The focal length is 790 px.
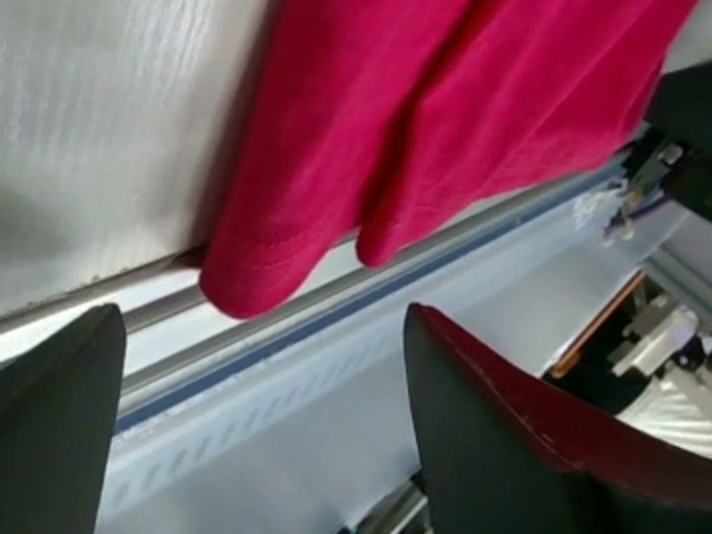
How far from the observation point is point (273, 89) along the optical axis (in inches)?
5.52

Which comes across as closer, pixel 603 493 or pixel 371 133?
pixel 603 493

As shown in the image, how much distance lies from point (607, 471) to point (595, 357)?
7.299 ft

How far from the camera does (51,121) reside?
117 millimetres

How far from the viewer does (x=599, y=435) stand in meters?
0.087

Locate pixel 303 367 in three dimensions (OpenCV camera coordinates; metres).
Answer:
(-0.021, 0.037, 0.290)

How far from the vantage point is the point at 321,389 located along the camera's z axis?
1.082 feet

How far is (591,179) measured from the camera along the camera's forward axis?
400mm

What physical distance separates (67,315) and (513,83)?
12.1cm

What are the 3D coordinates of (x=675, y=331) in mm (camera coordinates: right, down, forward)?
(829, 168, 2176)

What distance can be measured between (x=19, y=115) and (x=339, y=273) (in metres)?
0.143

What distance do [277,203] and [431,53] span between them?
0.051 m

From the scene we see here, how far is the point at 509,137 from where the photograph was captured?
0.707ft

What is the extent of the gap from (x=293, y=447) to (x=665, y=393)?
2053 millimetres

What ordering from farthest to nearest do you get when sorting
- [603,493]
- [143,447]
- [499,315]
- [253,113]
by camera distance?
[499,315], [143,447], [253,113], [603,493]

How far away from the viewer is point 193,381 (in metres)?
0.228

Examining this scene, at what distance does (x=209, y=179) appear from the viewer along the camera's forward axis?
0.159 m

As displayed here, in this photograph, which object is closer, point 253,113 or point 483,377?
point 483,377

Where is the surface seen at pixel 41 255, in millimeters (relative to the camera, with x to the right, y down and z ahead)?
(-59, -2, 139)

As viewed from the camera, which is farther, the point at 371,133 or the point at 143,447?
the point at 143,447

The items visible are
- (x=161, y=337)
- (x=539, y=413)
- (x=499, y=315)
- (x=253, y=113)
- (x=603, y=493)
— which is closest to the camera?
(x=603, y=493)

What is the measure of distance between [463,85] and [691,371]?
2217 mm

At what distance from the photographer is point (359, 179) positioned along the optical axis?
188mm
